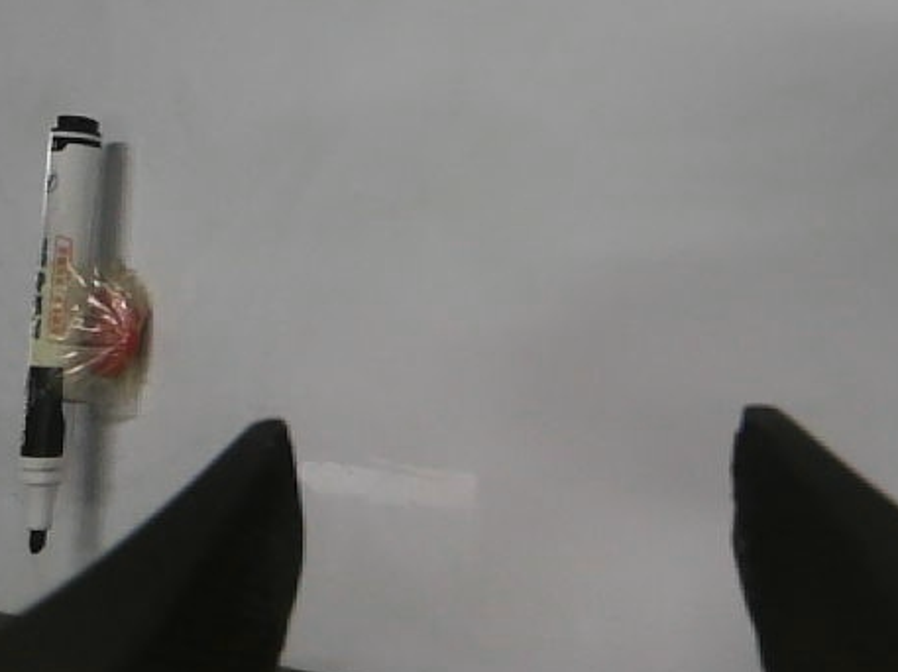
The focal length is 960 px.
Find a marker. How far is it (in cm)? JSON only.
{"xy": [71, 187], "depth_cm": 32.7}
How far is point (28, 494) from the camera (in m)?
0.329
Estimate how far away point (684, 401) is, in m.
0.247
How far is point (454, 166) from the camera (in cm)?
27.9
